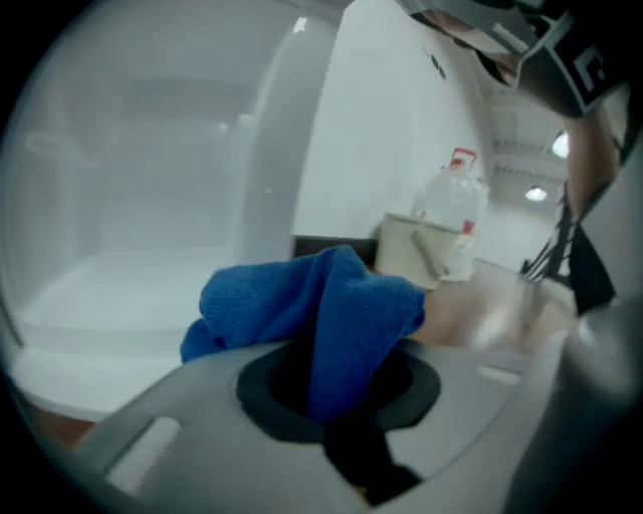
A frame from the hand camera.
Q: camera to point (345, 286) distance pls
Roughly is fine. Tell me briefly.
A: From the lens, point (345, 286) is about 8 centimetres away.
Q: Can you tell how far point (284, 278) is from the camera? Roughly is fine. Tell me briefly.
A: Point (284, 278) has a depth from the camera of 10 centimetres.
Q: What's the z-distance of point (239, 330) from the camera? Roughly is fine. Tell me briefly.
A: Point (239, 330) sits 8 centimetres from the camera.
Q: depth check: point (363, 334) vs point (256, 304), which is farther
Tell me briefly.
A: Looking at point (363, 334) and point (256, 304), the one further back is point (256, 304).
